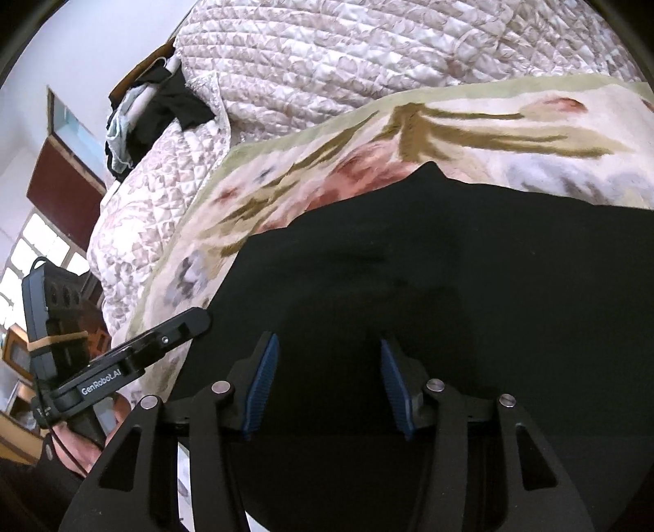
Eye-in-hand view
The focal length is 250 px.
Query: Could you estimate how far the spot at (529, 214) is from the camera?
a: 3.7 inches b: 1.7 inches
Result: a
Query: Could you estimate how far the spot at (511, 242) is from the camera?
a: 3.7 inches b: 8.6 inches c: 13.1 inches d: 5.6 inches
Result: a
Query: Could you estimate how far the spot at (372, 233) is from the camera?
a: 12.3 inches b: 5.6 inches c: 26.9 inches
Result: b
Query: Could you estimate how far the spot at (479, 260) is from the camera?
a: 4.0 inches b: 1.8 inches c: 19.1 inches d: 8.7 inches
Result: a
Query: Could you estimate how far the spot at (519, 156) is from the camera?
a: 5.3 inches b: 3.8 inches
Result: a
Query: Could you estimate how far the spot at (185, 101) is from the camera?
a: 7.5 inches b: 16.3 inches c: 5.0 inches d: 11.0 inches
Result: b
